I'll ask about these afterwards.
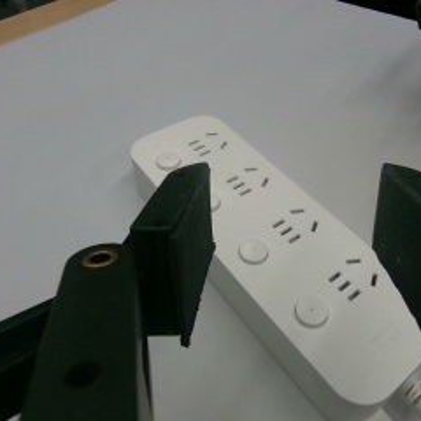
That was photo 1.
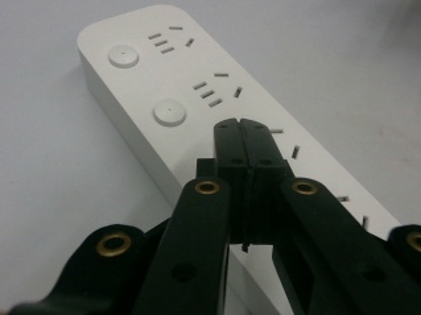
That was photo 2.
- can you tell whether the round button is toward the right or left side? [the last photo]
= left
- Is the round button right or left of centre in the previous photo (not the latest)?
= right
